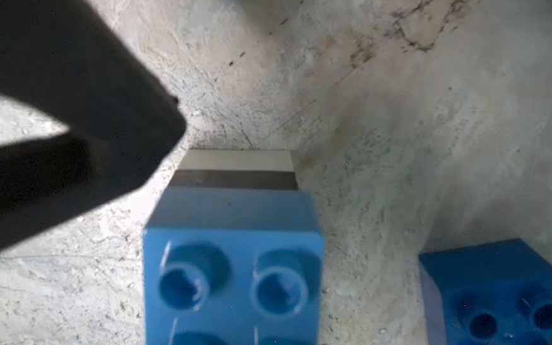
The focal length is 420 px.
[request] Which is nearest the camera out of the point at [215, 338] and the point at [388, 243]?
[reply] point at [215, 338]
[request] How far is the point at [405, 243] from me, looking through this camera in centimeters?
[reply] 14.3
[request] From where the camera sits, does the point at [187, 286] lie nearer than the point at [509, 219]?
[reply] Yes.
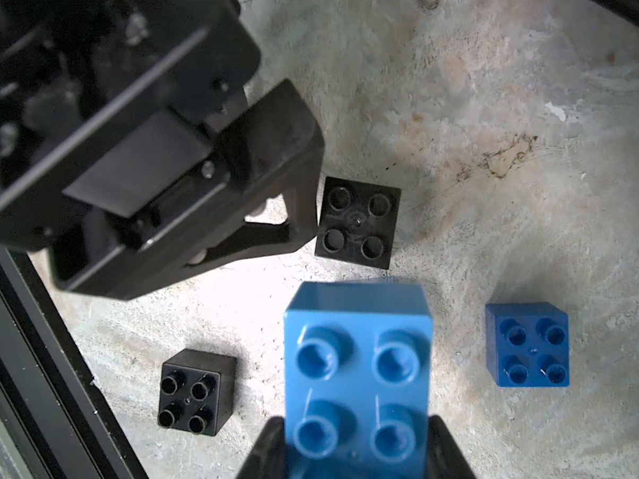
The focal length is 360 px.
[request] Which is nearest the camera out of the point at [299, 203] and the point at [182, 185]?
[reply] point at [182, 185]
[request] How far is the point at [291, 347] from me, looking through this camera in centimeters?
[reply] 7.5
[request] From where the camera sits, does the point at [541, 449] lie nearer than the point at [43, 178]?
[reply] No.
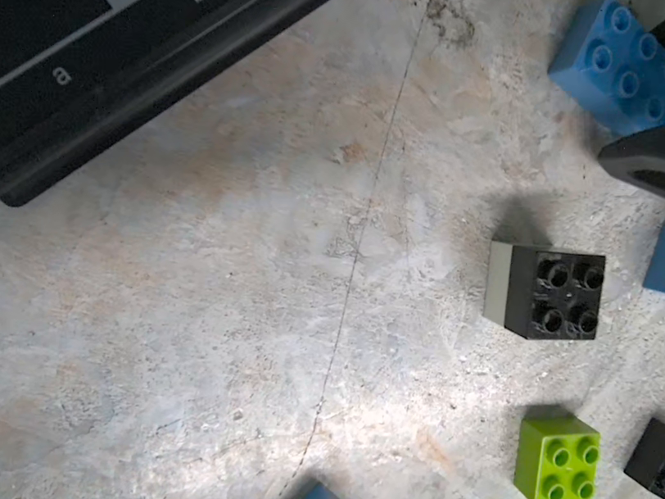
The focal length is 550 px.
[request] Which is nearest the camera out of the point at [608, 431] and the point at [145, 373]?
[reply] point at [145, 373]
[request] How far is the point at [441, 19] from me, looking through this camera in centimeters?
[reply] 21.4
